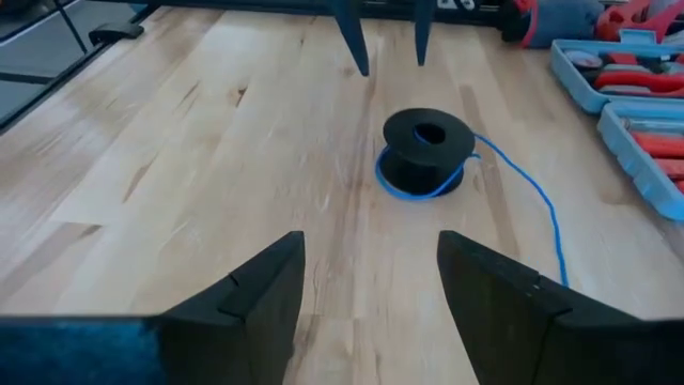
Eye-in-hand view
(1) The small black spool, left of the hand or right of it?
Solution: Right, I think.
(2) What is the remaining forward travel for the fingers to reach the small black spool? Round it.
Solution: Still 17 centimeters.
